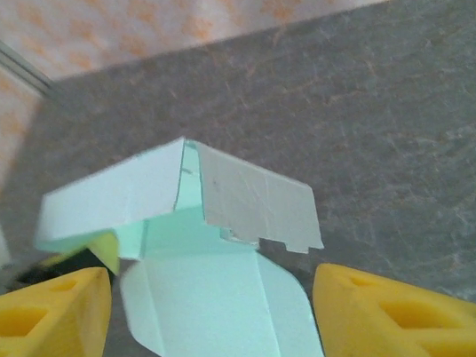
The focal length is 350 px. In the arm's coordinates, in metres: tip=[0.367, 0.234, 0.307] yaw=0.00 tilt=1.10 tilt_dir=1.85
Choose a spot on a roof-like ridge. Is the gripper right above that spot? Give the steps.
Roof-like ridge: pixel (187, 146)
Spot straight below the gripper: (361, 346)
Gap right in the picture ≈ -0.027 m
Gap up in the picture ≈ 0.069 m
Picture right, in the arm's axes = (cos(yaw), sin(yaw)) = (cos(0.00), sin(0.00)) = (1.000, 0.000)
Picture up, in the arm's axes = (-sin(yaw), cos(yaw)) = (0.000, 1.000)
Move = gap right × picture right + gap up × picture up = -0.027 × (1.000, 0.000) + 0.069 × (0.000, 1.000) = (-0.027, 0.069) m
New position = tip + move = (0.367, 0.234) + (-0.027, 0.069) = (0.340, 0.303) m
Distance to move = √((-0.027)² + 0.069²) = 0.074 m
Lined up (within 0.02 m)? 0.074 ≥ 0.02, so no
